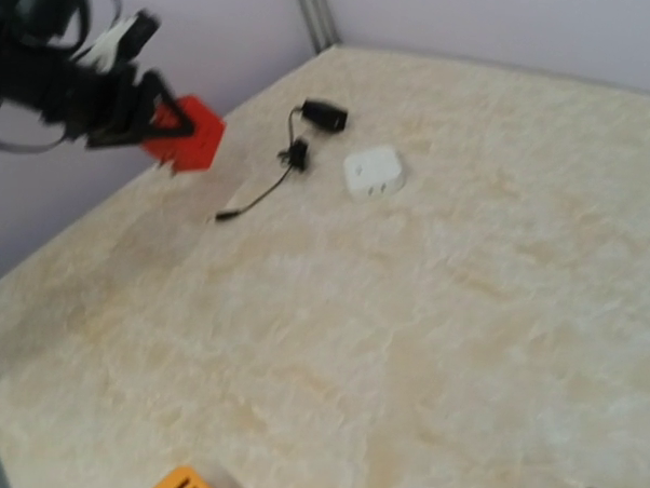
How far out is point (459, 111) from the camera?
615 mm

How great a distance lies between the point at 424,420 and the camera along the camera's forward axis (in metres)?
0.347

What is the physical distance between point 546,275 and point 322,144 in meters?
0.331

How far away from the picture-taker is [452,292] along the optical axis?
0.421 m

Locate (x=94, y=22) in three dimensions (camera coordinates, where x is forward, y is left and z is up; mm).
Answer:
(662, 303, 292)

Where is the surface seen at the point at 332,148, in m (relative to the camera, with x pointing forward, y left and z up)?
(0.634, -0.008, 0.111)

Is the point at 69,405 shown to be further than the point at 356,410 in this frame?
Yes

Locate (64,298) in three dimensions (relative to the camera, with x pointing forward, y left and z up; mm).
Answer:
(568, 286, -60)

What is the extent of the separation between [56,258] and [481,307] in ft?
1.655

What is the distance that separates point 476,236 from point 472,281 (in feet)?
0.166

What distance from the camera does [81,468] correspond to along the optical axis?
391mm

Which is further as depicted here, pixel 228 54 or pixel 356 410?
pixel 228 54

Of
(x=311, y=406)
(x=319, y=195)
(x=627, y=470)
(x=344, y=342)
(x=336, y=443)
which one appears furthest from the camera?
(x=319, y=195)

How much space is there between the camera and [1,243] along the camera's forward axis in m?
0.674

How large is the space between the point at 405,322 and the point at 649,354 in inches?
6.88

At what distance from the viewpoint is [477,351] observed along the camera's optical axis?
37.4cm

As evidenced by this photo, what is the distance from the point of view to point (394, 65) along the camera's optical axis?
759 millimetres

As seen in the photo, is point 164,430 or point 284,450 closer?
point 284,450

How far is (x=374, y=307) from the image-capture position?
0.434 meters

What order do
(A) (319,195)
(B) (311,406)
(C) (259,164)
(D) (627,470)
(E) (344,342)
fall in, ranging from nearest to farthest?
(D) (627,470) → (B) (311,406) → (E) (344,342) → (A) (319,195) → (C) (259,164)

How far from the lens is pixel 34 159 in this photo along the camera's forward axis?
26.32 inches

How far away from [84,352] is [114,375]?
0.185ft

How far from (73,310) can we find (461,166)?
1.396 feet
